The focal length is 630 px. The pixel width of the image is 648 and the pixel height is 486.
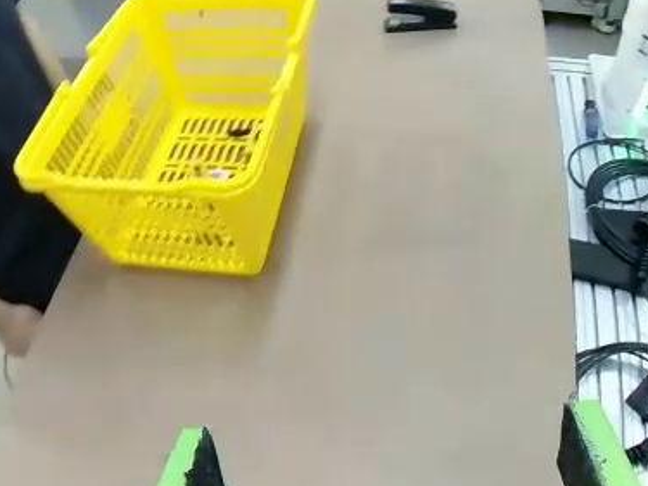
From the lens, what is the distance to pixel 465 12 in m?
0.995

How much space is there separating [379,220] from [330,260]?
79 millimetres

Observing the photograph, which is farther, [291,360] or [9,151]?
[9,151]

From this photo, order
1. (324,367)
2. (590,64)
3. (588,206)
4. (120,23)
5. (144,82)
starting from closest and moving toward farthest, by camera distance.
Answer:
(324,367) < (120,23) < (144,82) < (588,206) < (590,64)

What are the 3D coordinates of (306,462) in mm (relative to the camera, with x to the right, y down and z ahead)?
(-17, 206, 563)

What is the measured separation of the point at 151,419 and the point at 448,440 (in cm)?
29.6

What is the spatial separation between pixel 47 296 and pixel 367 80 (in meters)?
0.582

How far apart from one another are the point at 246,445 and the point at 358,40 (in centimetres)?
65.7

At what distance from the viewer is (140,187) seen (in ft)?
1.770

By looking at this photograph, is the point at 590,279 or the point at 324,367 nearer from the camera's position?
the point at 324,367

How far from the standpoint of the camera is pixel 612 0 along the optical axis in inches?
90.68

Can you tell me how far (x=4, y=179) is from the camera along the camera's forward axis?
769 mm

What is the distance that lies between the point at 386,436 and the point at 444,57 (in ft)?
1.946

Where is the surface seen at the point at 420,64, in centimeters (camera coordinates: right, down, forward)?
(14.5, -26.8, 90.9)

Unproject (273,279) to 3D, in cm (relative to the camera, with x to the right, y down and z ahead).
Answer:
(-5.6, 4.0, 69.4)

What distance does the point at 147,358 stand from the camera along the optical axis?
2.120 ft

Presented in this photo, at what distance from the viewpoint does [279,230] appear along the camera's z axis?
0.736m

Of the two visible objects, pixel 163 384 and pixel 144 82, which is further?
pixel 144 82

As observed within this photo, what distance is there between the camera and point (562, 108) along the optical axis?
1046 mm

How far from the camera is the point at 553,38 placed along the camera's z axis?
2.399 m

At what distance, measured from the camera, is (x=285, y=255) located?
71.3 cm

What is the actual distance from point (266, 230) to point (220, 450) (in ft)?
0.803

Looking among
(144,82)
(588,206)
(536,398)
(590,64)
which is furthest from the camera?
(590,64)
